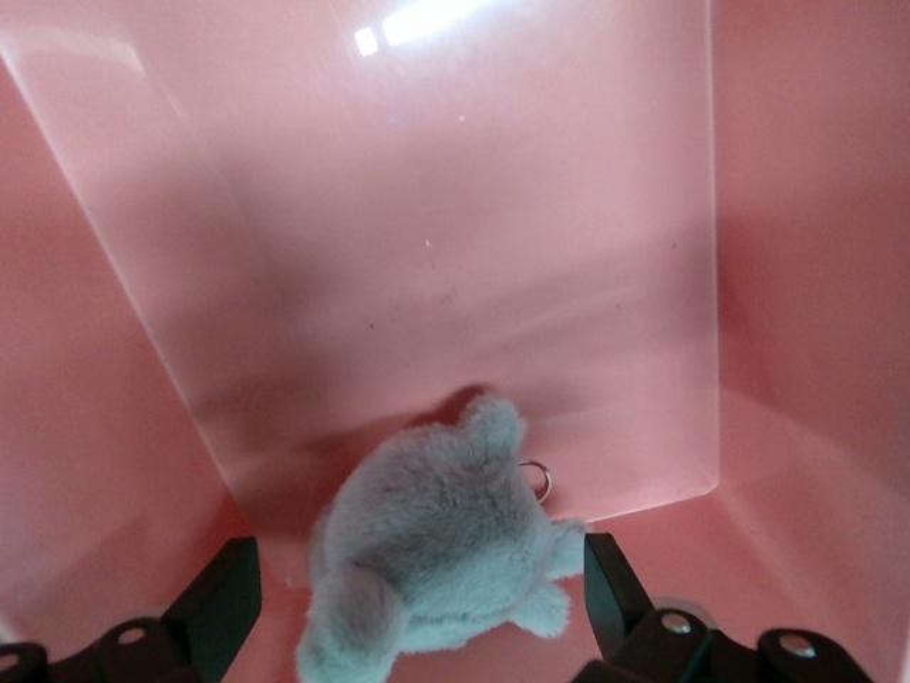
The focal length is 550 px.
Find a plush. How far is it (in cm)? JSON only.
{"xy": [437, 548], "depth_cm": 17.3}
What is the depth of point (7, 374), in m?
0.149
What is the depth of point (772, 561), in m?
0.222
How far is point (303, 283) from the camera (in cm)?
20.1
